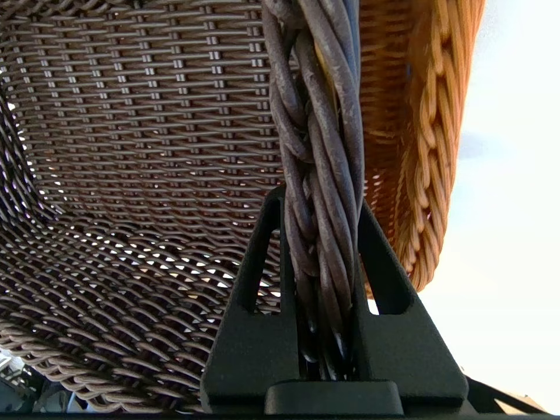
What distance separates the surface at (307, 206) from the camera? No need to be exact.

Maybe 11 cm.

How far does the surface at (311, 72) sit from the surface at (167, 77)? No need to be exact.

Roughly 18 cm.

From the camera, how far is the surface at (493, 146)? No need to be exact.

Roughly 24 cm from the viewpoint.

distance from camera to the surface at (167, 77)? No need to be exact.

25 cm from the camera.

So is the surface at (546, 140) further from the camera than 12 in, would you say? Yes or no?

No.

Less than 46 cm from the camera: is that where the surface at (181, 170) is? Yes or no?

Yes.

